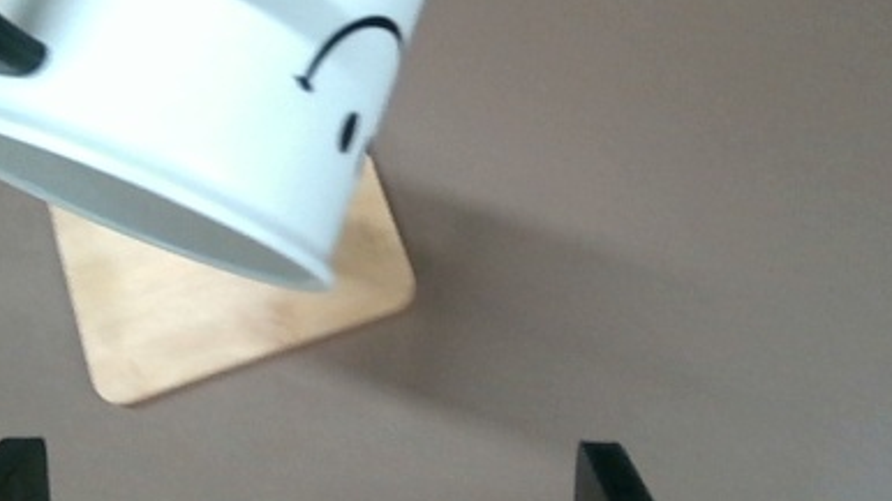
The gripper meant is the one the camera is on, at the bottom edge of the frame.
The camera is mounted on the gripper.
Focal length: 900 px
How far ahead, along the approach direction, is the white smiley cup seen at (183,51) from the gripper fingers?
Approx. 0.009 m.
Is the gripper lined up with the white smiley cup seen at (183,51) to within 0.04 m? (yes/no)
No.
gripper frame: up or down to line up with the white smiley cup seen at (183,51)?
Up.
